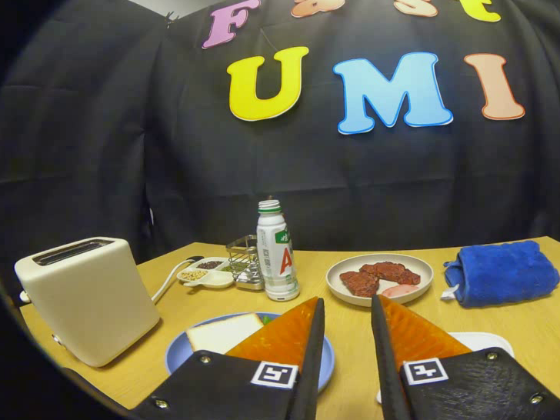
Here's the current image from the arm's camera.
Operator: camera to pixel [435, 308] distance pls
Robot: ~31.0 centimetres.
Operator: camera to pixel [388, 35] distance pls
Robot: ~59.3 centimetres.
Operator: camera to pixel [238, 178] distance pls
Robot: ~84.3 centimetres.
Operator: camera to pixel [375, 235] distance pls
Robot: ~70.6 centimetres.
Operator: camera to pixel [509, 239] distance pls
Robot: ~53.9 centimetres.
Operator: camera to pixel [208, 265] distance pls
Robot: ~62.4 centimetres.
Operator: Depth of pixel [514, 141] from the viewer?
Robot: ~48.8 centimetres.
